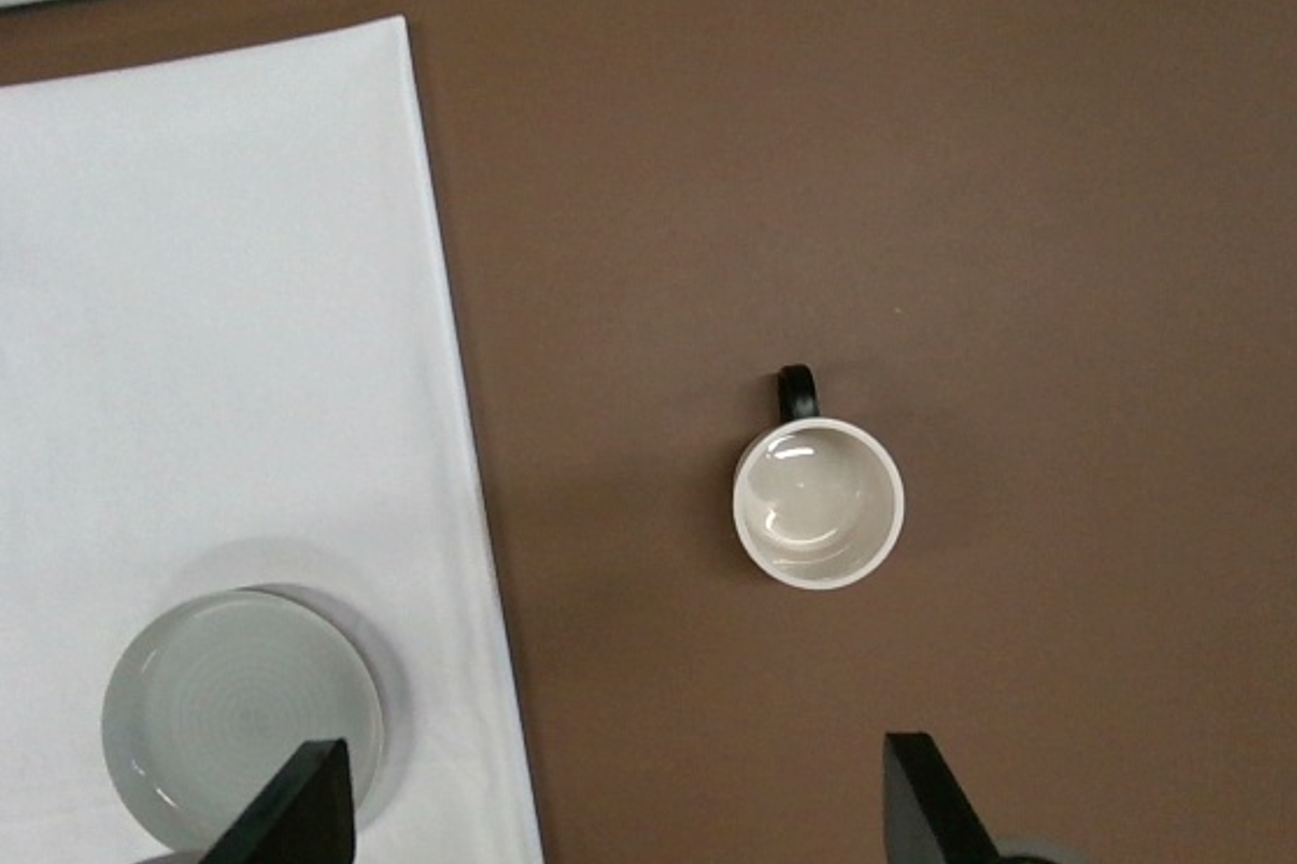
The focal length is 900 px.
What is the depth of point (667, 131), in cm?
57.7
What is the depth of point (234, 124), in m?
0.581
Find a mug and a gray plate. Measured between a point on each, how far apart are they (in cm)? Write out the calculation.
Mug: pixel (816, 501), depth ≈ 58.3 cm
Gray plate: pixel (243, 718), depth ≈ 59.5 cm
Offset in the image plane ≈ 40.5 cm
Depth offset = 59.5 − 58.3 = 1.2 cm
Distance = √(offset in the image plane² + depth offset²) = √(40.5² + 1.2²) = 40.5 cm
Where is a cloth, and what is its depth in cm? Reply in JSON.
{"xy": [182, 327], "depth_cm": 58.7}
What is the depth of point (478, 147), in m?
0.580
